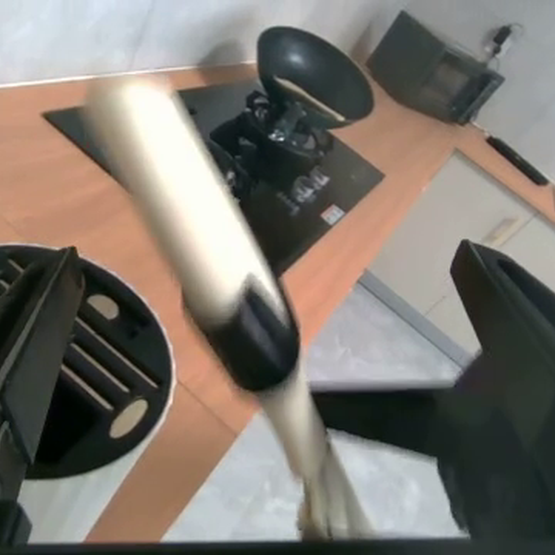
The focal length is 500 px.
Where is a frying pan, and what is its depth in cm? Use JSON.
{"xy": [312, 76], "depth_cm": 113.0}
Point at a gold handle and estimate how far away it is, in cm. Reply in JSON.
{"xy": [503, 228], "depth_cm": 173.1}
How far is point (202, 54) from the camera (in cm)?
109.0
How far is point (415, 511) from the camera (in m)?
1.575
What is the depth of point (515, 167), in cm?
183.1
